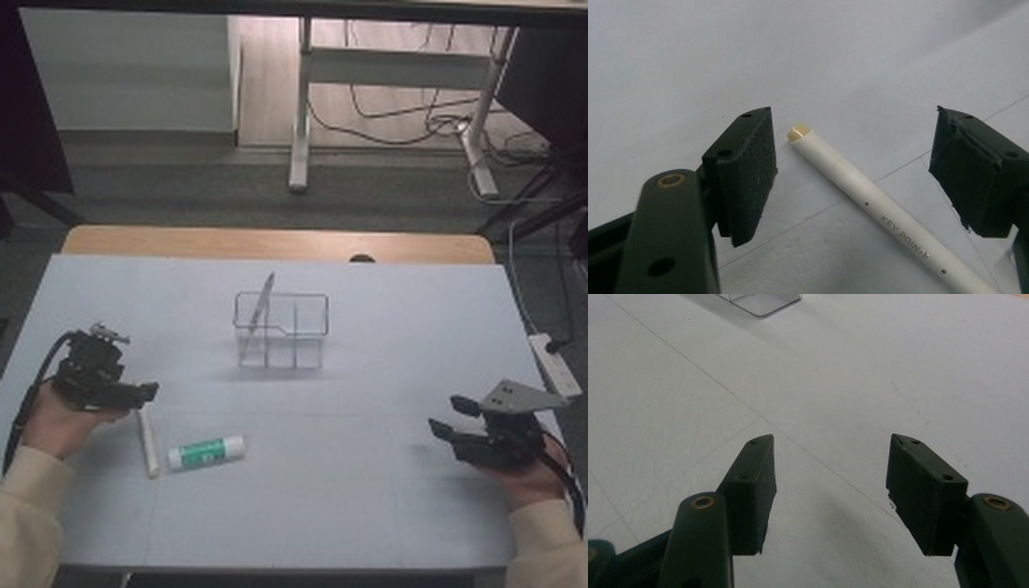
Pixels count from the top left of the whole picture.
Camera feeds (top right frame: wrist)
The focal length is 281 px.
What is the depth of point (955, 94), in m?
0.160
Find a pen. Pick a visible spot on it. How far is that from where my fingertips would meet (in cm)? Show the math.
Where the fingertips would meet: at (847, 142), depth ≈ 10.8 cm
Pen: at (872, 206), depth ≈ 13.3 cm
Ahead = object depth - fingertip depth = 13.3 - 10.8 = 2.5 cm
Right of the fingertips ≈ 1.3 cm
Down from the fingertips ≈ 2.9 cm
Straight-line distance = √(ahead² + right² + down²) = √(2.5² + 1.3² + 2.9²) = 4.0 cm
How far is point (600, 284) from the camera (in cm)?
6.4
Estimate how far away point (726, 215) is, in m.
0.082
